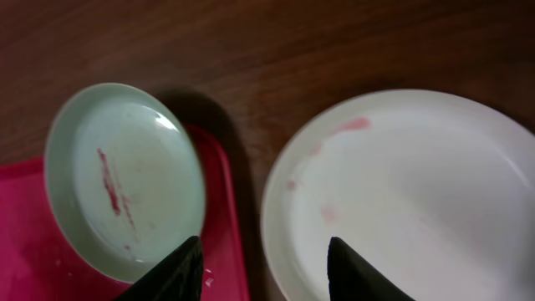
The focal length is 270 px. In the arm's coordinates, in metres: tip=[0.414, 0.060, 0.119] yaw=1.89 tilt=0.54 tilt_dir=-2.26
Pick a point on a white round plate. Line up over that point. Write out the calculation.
White round plate: at (402, 176)
Where the gripper would land: (312, 198)
Gap right in the picture ≈ 0.063 m
Gap up in the picture ≈ 0.017 m
Picture right, in the arm's axes = (cos(yaw), sin(yaw)) = (cos(1.89), sin(1.89)) = (-0.314, 0.949)
Picture up, in the arm's axes = (-sin(yaw), cos(yaw)) = (-0.949, -0.314)
Move = gap right × picture right + gap up × picture up = 0.063 × (-0.314, 0.949) + 0.017 × (-0.949, -0.314) = (-0.036, 0.054) m
Goal = tip + move = (0.414, 0.060) + (-0.036, 0.054) = (0.378, 0.114) m
Distance to move = √((-0.036)² + 0.054²) = 0.065 m
Lined up before moving (within 0.02 m)? 0.065 ≥ 0.02, so no
